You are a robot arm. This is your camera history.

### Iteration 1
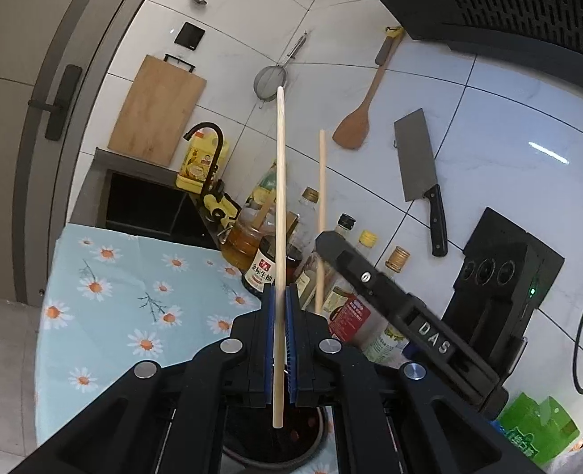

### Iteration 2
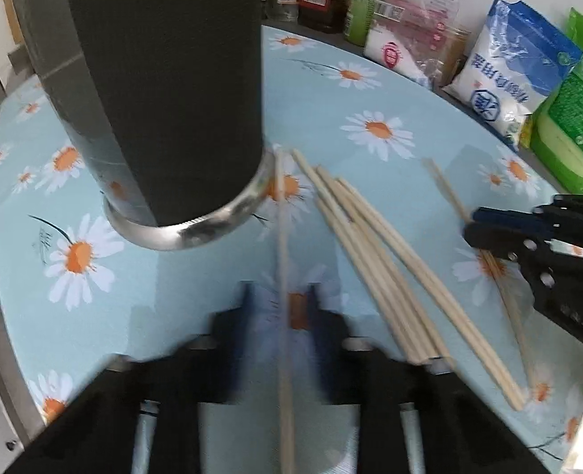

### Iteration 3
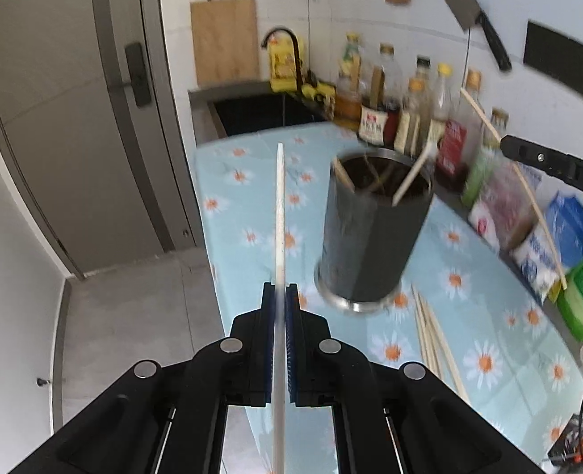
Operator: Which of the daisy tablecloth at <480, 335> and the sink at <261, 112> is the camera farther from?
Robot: the sink
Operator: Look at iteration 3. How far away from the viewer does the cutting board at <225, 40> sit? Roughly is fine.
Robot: 85 cm
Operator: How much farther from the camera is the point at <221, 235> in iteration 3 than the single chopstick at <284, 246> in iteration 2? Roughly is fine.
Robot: 27 cm
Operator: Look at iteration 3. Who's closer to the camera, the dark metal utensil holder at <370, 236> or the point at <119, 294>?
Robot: the dark metal utensil holder at <370, 236>
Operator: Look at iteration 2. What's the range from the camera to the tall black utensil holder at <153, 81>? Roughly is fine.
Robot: 7 cm
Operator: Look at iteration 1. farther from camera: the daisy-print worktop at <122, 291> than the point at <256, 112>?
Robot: no
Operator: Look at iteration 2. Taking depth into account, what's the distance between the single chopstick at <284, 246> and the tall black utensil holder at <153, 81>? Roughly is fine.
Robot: 10 cm
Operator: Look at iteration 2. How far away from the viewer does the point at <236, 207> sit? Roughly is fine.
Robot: 15 cm
